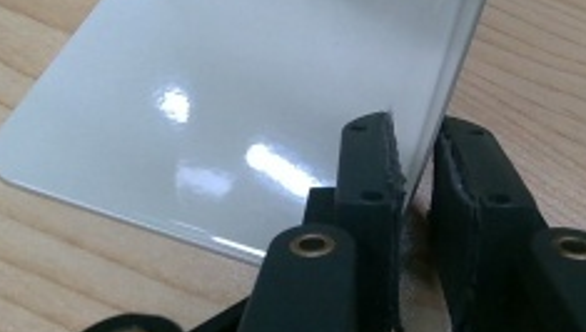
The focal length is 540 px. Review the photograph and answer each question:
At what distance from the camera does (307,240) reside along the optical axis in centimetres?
7.3

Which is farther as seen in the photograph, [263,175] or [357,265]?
[263,175]

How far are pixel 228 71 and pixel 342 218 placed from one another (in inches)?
2.60

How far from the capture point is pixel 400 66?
13.0 centimetres

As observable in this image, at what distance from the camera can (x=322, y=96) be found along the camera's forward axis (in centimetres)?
12.6

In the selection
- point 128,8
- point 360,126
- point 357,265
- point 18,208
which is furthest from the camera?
point 128,8

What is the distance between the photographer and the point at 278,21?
0.448ft

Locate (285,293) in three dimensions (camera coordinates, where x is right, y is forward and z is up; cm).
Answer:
(-0.1, 6.3, -1.4)

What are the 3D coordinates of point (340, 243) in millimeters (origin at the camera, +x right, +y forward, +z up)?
(6, 71, -10)

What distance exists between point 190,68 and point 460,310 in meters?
0.084

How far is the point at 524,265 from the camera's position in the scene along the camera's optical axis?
67 millimetres

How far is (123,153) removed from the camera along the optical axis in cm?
12.0

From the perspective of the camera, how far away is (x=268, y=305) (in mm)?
61

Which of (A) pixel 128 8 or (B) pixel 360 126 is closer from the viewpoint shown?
(B) pixel 360 126

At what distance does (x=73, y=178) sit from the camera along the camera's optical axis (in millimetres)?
118

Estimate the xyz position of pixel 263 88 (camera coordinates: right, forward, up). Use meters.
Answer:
(-0.006, 0.127, 0.018)

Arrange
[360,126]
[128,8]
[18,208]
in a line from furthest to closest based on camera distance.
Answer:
[128,8] → [18,208] → [360,126]

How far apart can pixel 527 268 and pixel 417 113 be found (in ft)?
0.173

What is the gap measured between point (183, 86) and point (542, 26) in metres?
0.094

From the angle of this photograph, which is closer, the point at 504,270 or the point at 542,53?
the point at 504,270

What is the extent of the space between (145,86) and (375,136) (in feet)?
0.202

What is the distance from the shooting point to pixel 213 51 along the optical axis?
0.133 metres
